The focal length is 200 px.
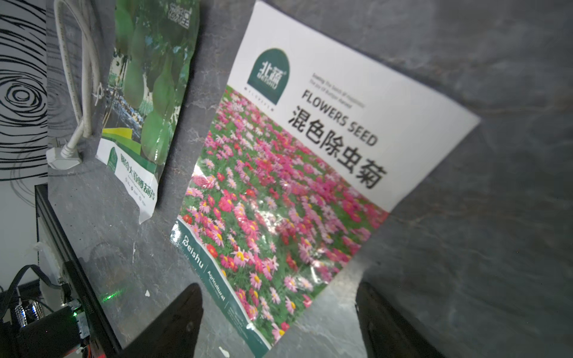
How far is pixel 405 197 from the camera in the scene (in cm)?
8.2

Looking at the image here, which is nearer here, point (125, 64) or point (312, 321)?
point (312, 321)

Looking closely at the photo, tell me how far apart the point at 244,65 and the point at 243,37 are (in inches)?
0.63

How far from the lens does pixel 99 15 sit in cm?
20.7

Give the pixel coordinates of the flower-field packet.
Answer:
(279, 185)

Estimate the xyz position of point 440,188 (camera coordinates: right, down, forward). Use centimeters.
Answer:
(6.1, 0.3, 7.6)

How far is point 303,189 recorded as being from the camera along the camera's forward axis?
105mm

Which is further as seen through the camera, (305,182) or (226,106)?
(226,106)

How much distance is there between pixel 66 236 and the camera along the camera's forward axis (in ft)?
1.21

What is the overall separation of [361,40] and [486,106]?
0.05 metres

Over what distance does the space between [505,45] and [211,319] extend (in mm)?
216

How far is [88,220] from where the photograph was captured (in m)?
0.29

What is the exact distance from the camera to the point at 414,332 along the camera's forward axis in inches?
2.52

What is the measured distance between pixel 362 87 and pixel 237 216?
98 mm

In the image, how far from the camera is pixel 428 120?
2.96 inches

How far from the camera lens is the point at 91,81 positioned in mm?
214

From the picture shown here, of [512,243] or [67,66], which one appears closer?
[512,243]

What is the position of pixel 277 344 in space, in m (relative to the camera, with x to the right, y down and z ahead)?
(-0.002, 0.098, 0.127)
